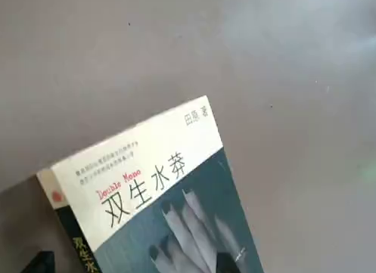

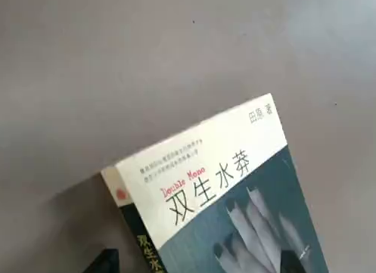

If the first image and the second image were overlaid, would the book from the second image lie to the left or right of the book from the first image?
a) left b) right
b
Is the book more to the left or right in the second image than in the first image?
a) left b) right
b
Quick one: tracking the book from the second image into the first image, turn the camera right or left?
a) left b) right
a
